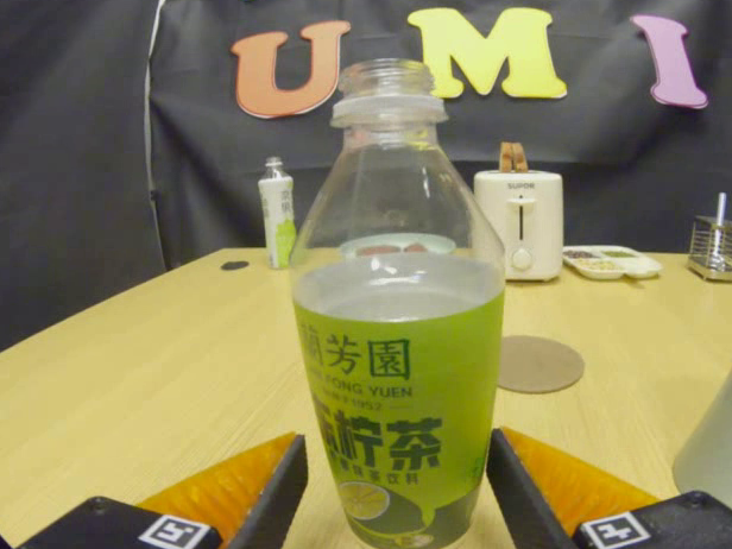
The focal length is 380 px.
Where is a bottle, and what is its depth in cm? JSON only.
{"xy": [397, 275], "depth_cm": 9.3}
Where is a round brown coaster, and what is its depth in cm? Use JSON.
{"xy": [540, 361], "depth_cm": 28.7}
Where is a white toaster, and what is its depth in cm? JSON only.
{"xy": [518, 197], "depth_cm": 46.5}
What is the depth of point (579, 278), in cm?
50.2
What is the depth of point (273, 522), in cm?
9.1
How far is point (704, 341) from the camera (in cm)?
28.8
